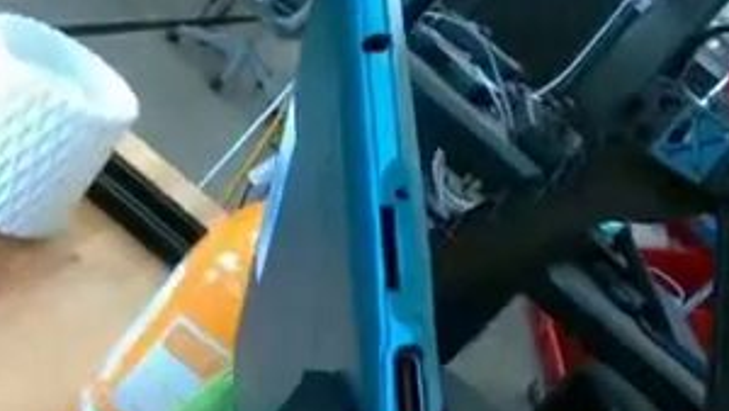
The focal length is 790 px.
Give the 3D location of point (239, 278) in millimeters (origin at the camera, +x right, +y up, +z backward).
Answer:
(-69, -40, -425)

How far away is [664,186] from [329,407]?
42.3 cm

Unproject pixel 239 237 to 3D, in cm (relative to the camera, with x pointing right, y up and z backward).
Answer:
(-7.0, -1.8, -43.3)

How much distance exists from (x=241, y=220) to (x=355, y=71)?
344 millimetres

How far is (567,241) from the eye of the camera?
548 millimetres

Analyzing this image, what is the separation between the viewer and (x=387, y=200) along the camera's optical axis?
0.10 m

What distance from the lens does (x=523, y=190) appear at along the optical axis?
552mm

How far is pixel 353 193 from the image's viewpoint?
0.10 m

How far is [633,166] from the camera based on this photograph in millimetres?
473

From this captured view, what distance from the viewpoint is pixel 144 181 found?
2.494ft

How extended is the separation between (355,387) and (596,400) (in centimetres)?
21.0

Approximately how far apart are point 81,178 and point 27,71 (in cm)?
9.2

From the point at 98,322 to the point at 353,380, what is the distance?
0.52m

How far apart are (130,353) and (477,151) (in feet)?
2.38

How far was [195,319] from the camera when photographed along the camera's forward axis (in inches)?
16.73

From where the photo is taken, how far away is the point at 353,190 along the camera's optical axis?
99mm

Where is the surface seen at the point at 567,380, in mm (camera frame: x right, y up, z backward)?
(75, -65, -293)

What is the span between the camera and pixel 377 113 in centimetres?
10.1
